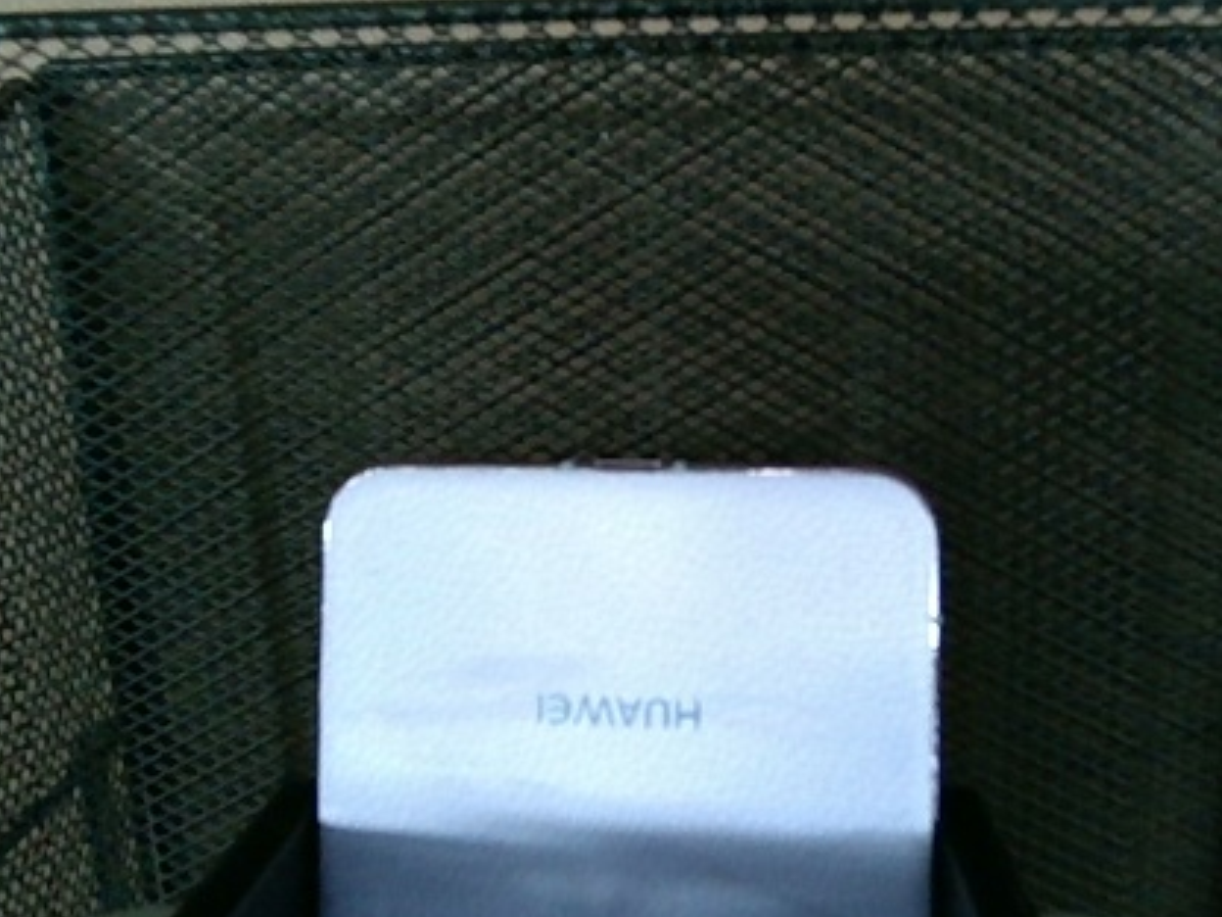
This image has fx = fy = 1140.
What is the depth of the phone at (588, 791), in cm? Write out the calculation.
True size ≈ 7.4 cm
Edges: (318, 788), (935, 795)
Size in the image = √((935 − 318)² + (795 − 788)²) = 617 px
Depth = focal length × true size ÷ size in the image = 1140 × 7.4 ÷ 617 = 13.7 cm
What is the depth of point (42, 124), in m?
0.208
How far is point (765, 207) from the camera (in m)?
0.211
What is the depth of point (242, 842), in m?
0.134
